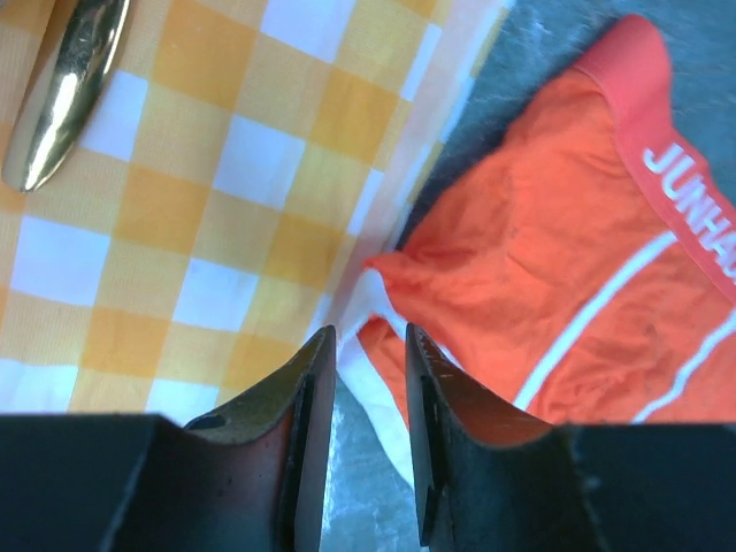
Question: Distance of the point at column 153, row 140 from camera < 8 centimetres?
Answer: No.

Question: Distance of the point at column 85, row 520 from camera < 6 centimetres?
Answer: Yes.

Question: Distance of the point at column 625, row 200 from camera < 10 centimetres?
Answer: No.

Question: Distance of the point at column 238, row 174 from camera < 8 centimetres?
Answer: No.

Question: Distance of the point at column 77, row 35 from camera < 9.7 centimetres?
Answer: No.

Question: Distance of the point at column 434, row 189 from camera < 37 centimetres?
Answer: Yes.

